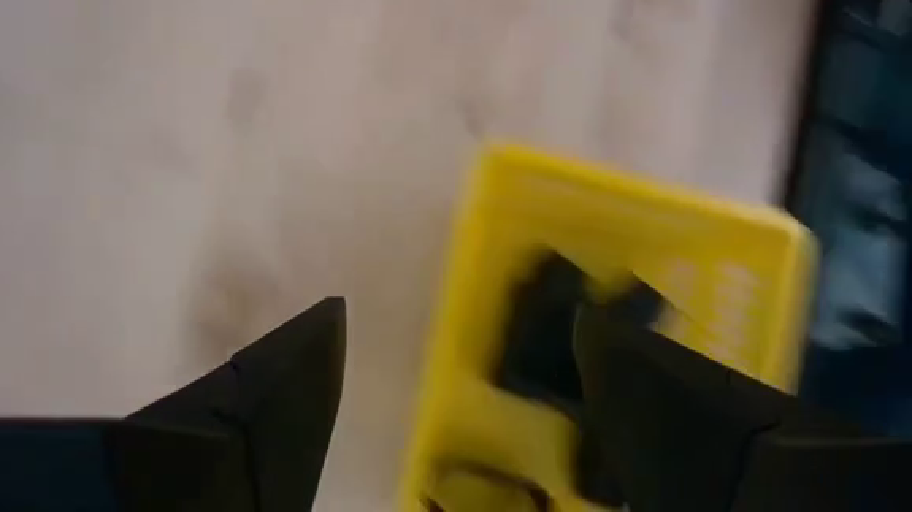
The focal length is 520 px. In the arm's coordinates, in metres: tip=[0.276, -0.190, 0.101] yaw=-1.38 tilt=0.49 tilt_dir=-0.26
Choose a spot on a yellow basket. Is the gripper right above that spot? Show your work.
Yellow basket: at (724, 252)
Where the gripper would land: (379, 299)
Offset right in the picture ≈ 0.116 m
Offset up in the picture ≈ 0.017 m
Picture right, in the arm's axes = (cos(yaw), sin(yaw)) = (cos(-1.38), sin(-1.38)) = (0.190, -0.982)
Picture up, in the arm's axes = (-sin(yaw), cos(yaw)) = (0.982, 0.190)
Move = offset right × picture right + offset up × picture up = 0.116 × (0.190, -0.982) + 0.017 × (0.982, 0.190) = (0.039, -0.111) m
Target = tip + move = (0.276, -0.190) + (0.039, -0.111) = (0.315, -0.301) m
Length of the move = √(0.039² + (-0.111)²) = 0.118 m
Lined up (within 0.02 m)? 0.118 ≥ 0.02, so no
